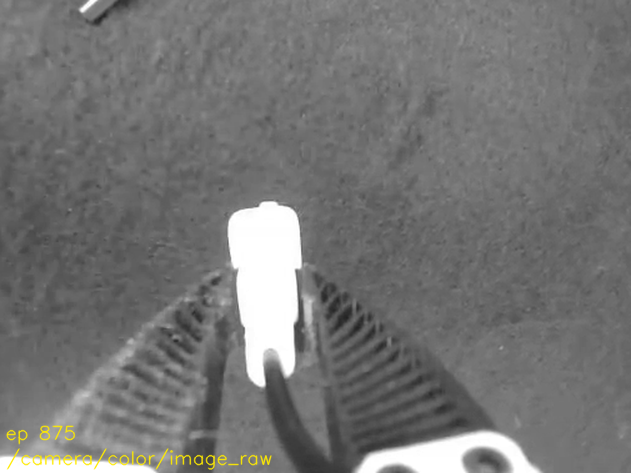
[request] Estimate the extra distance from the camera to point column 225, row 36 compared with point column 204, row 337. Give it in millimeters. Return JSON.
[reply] {"value_mm": 34}
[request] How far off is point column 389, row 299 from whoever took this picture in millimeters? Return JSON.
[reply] {"value_mm": 161}
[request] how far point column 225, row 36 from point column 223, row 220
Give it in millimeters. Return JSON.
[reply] {"value_mm": 47}
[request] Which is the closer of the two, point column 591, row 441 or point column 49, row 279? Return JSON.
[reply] {"value": "point column 49, row 279"}
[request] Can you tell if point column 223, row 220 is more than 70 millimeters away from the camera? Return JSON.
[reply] {"value": true}
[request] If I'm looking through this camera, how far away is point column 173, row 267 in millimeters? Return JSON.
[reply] {"value_mm": 152}
